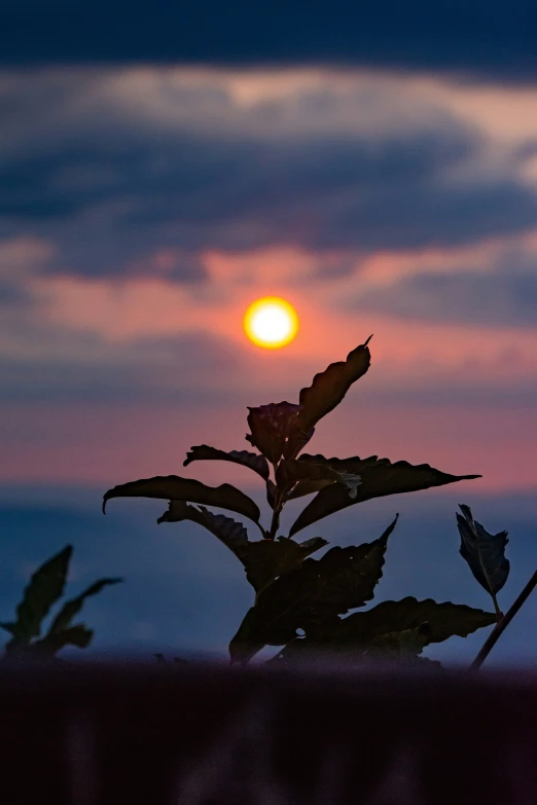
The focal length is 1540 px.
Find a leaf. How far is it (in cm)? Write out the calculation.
Location: (390, 627)
Endpoints: (275, 658), (493, 613)
Size in pixels = sqrt((493 - 275)^2 + (658 - 613)^2) = 223 px
Physical size ≈ 16.0 cm
Depth = focal length * physical size / size in pixels = 1540 * 16.0 / 223 = 110.5 cm
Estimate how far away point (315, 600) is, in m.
1.115
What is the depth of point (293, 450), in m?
1.237
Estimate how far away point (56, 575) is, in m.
1.107
